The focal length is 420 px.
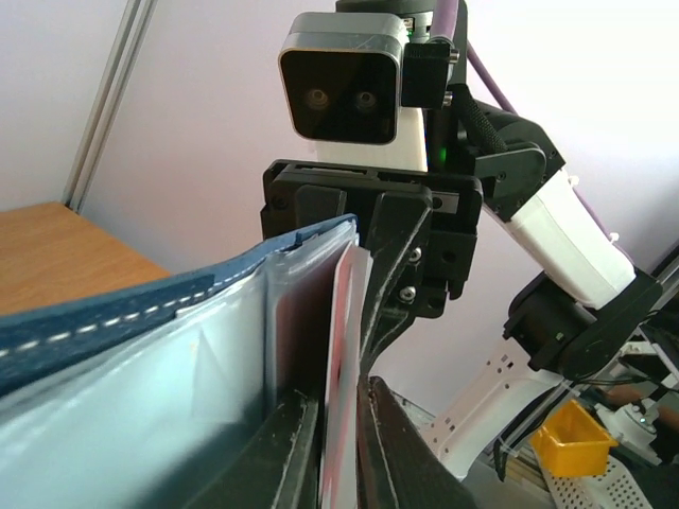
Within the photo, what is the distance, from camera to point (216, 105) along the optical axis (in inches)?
29.32

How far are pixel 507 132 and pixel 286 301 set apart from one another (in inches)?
9.00

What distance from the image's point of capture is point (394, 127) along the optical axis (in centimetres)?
15.9

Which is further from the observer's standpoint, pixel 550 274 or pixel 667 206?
pixel 667 206

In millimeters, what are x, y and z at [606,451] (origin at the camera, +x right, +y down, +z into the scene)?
(504, 373, 767)

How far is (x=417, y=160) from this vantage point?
0.608ft

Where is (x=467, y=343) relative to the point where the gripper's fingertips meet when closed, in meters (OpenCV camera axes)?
(0.255, 0.145, 0.712)

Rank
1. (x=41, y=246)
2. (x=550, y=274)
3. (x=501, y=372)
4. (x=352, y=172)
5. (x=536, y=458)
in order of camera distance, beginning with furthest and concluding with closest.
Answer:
(x=536, y=458), (x=41, y=246), (x=501, y=372), (x=550, y=274), (x=352, y=172)

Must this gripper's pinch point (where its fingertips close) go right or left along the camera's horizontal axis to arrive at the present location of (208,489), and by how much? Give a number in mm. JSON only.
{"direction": "left", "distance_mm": 17}

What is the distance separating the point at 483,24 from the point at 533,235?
17.97 inches

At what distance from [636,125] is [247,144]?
63.9 centimetres

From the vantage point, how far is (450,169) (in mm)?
265

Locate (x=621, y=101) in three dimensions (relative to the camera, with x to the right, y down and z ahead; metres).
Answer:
(0.439, -0.231, 0.633)

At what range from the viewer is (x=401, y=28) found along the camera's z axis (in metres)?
0.141

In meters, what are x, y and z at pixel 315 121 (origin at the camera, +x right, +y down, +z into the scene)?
(-0.008, -0.051, 0.162)

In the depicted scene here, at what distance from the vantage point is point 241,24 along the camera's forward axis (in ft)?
2.293

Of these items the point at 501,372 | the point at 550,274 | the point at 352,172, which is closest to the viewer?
the point at 352,172

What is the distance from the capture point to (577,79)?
0.633 meters

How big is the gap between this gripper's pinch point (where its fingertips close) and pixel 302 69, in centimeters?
10.9

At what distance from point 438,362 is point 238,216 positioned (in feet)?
1.602

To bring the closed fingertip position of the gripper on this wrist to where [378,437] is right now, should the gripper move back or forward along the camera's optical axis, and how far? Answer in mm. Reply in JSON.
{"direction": "back", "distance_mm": 30}

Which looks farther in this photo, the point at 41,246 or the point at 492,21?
the point at 41,246

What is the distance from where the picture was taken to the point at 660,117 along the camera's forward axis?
632mm

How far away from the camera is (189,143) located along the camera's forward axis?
773mm

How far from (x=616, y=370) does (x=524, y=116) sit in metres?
0.477

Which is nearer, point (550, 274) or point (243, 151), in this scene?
point (550, 274)

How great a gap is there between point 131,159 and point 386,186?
2.520 feet
